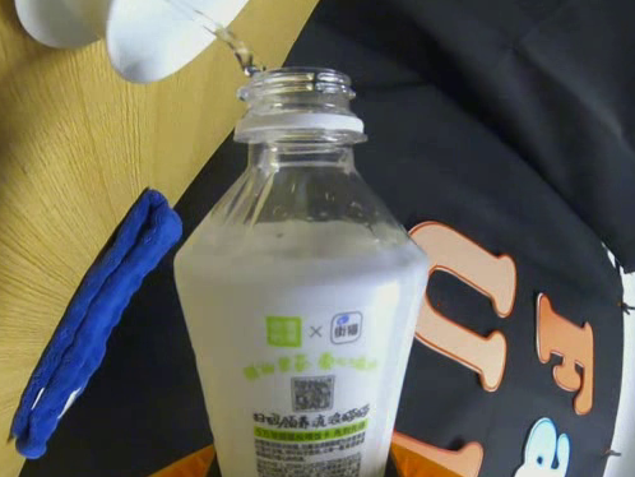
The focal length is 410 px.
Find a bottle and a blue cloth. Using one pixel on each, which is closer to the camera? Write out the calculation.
Bottle: pixel (302, 269), depth ≈ 7.4 cm
Blue cloth: pixel (149, 231), depth ≈ 42.2 cm
Comparison: 7.4 < 42.2
Closer: bottle
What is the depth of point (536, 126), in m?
0.789
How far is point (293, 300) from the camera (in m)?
0.074
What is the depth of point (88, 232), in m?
0.316
